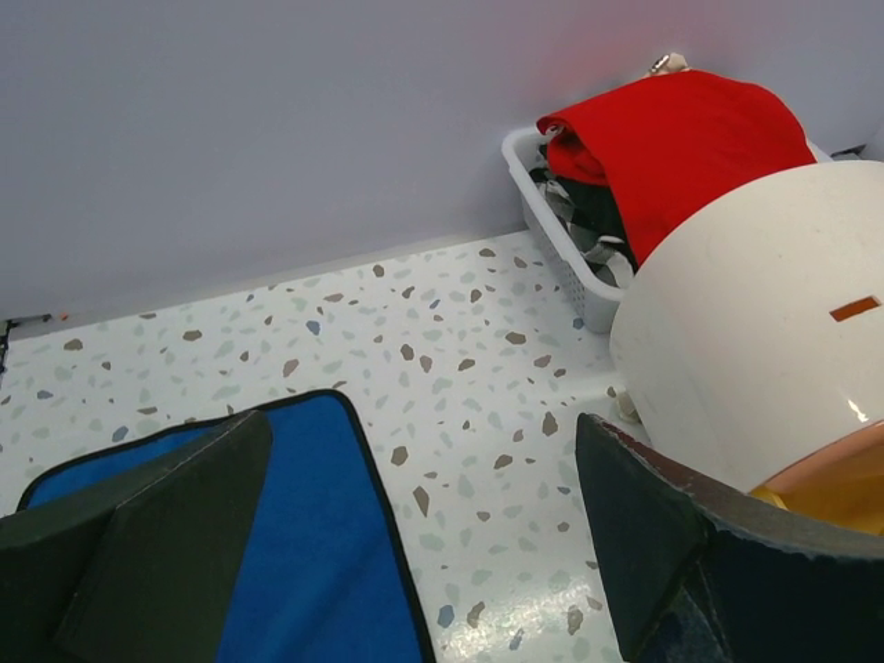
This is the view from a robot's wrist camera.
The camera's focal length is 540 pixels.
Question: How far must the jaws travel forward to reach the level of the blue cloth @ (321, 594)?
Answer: ~4.1cm

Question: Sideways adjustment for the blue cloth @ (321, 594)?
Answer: 8.8cm to the left

